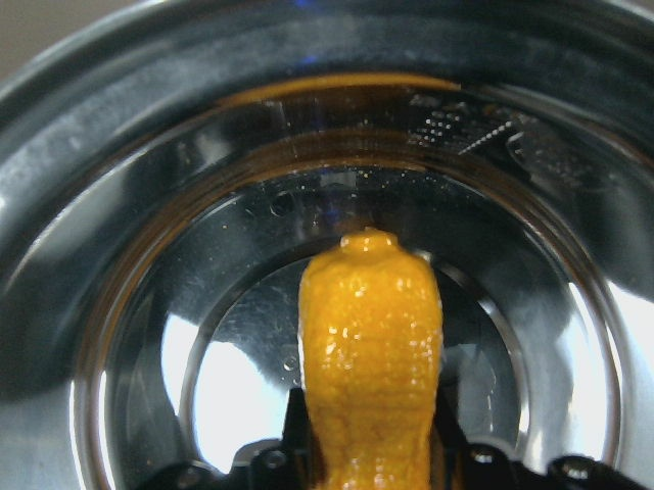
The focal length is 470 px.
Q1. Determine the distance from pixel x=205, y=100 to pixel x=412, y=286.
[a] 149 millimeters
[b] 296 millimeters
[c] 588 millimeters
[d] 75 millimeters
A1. d

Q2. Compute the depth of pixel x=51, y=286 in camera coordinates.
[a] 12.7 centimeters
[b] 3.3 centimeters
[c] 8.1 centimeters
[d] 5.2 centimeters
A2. a

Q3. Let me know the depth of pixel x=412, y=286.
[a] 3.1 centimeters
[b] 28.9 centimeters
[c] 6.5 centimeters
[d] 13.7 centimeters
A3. d

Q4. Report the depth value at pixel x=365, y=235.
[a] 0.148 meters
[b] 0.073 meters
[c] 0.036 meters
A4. a

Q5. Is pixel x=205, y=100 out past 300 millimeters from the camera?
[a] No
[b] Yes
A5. a

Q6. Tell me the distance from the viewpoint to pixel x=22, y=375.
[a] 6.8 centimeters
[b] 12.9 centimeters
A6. b

